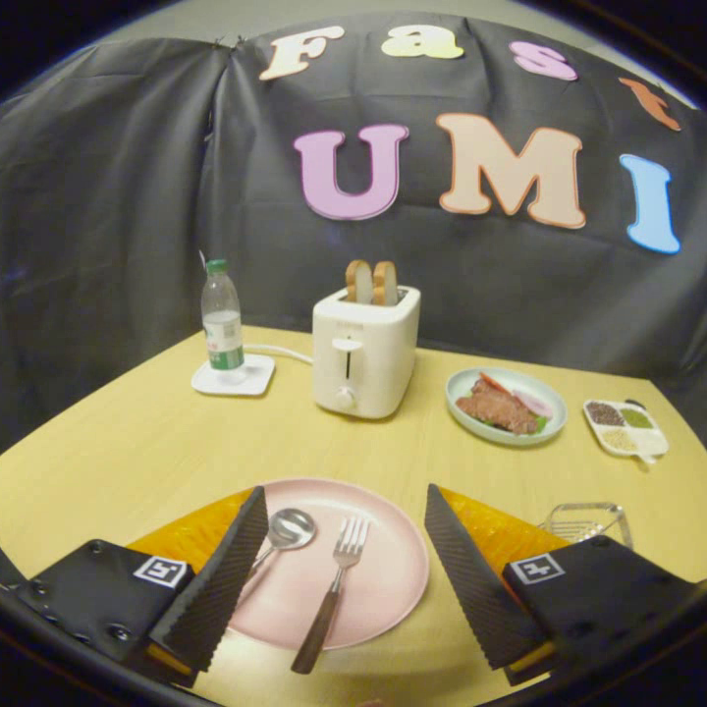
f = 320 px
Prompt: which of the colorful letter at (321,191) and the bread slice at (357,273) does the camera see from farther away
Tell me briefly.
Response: The colorful letter is the farther one.

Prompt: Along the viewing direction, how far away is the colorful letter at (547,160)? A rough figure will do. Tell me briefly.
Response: I'd estimate 48 centimeters.

